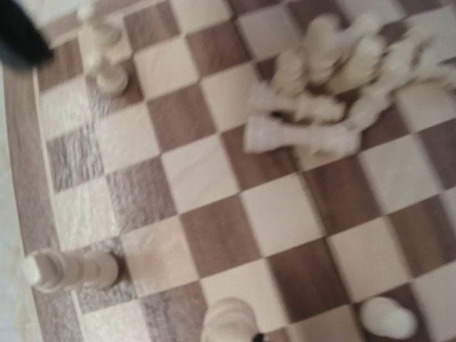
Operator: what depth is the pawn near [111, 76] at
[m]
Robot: Roughly 0.174 meters.
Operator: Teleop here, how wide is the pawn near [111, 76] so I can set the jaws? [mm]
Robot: That'd be about 14 millimeters.
